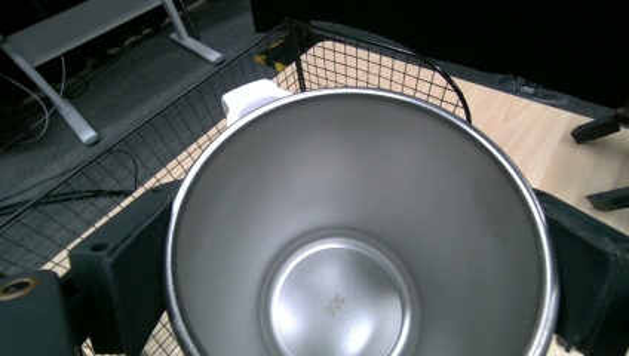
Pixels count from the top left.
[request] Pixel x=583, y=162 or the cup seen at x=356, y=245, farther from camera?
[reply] Pixel x=583, y=162.
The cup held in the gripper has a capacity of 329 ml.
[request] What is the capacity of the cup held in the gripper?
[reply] The capacity of the cup is 329 ml.
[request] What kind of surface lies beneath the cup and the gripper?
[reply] Beneath them is a light wood-grain tabletop.
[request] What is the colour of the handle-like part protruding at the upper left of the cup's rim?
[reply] The protruding part is white.
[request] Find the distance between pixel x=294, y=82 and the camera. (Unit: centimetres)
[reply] 54cm.
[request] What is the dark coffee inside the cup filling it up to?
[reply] There is no coffee in the cup, as it is empty.
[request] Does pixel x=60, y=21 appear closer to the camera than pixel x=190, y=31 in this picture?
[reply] Yep.
